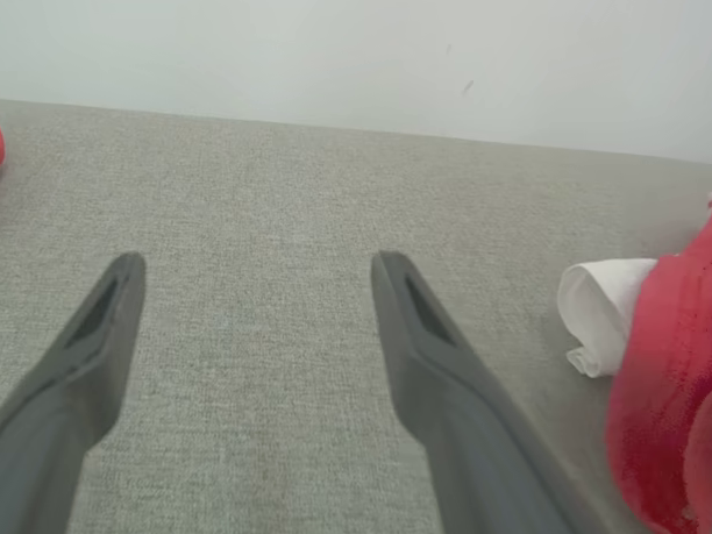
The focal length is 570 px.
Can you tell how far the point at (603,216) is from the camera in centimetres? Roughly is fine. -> 38
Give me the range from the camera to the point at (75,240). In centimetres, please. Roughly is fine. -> 25
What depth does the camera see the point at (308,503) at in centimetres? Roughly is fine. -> 18
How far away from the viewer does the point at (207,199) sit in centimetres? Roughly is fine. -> 31
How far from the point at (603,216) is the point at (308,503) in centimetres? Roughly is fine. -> 28
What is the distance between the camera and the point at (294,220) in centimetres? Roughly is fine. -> 30
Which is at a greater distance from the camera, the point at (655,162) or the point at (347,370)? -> point at (655,162)
